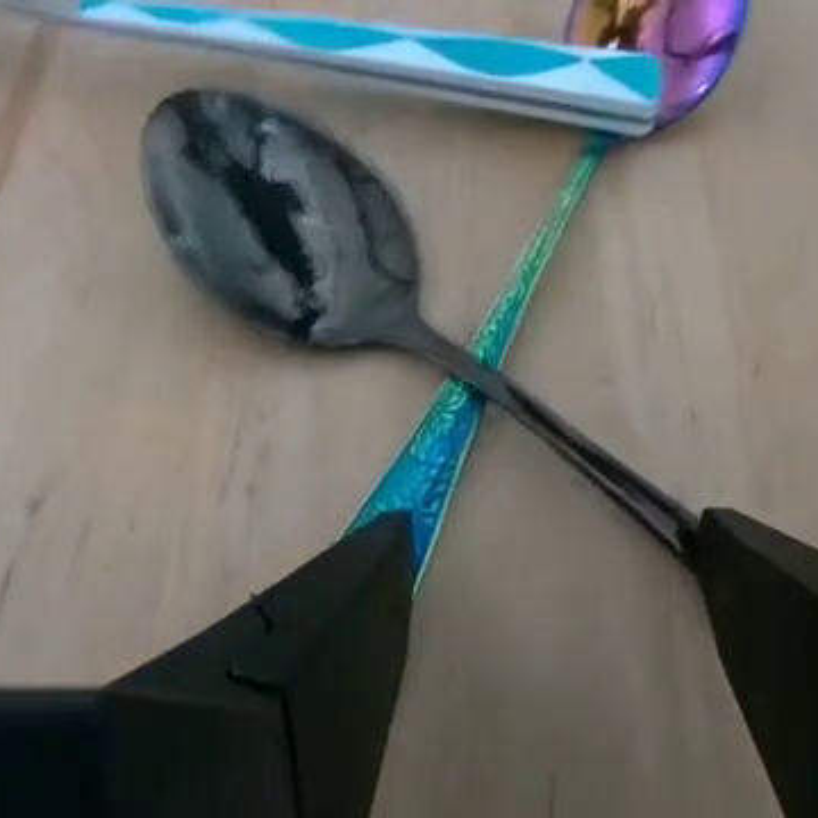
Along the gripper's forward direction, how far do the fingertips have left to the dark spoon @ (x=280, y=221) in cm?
Roughly 3.6 centimeters.
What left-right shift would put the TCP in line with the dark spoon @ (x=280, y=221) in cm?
Left by 4.6 centimeters.
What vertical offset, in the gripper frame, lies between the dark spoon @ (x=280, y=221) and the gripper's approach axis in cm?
Up by 4.2 centimeters.
